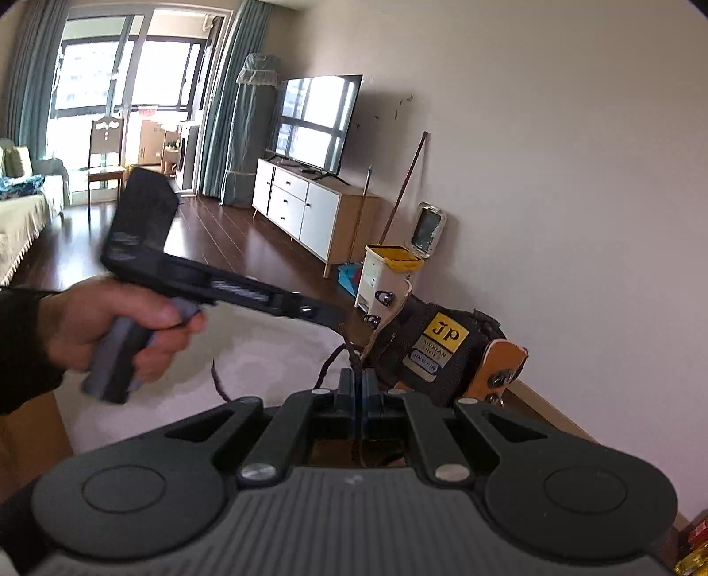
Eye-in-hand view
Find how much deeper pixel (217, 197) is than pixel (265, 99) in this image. 0.60 meters
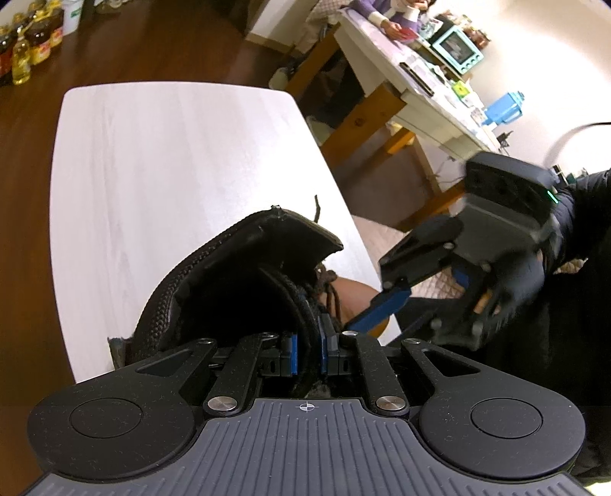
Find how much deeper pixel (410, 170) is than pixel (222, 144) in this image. 1.72 meters
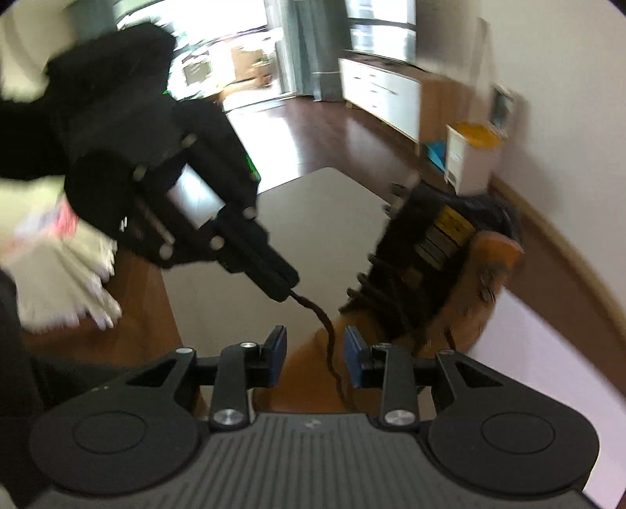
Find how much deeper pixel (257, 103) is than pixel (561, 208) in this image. 2.14 meters
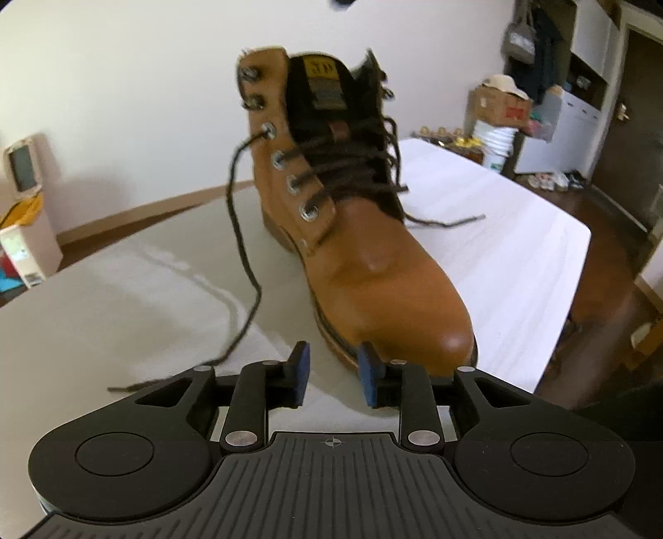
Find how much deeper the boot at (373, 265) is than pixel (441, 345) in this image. 0.03 meters
